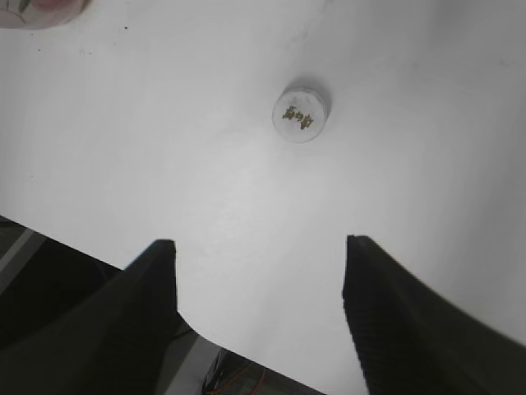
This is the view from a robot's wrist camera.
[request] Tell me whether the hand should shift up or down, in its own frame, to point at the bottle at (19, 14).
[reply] Move up.
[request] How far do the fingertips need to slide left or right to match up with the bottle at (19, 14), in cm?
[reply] Maybe 11.1 cm left.
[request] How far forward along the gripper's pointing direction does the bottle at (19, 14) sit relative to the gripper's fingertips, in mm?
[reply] 110 mm in the pointing direction.
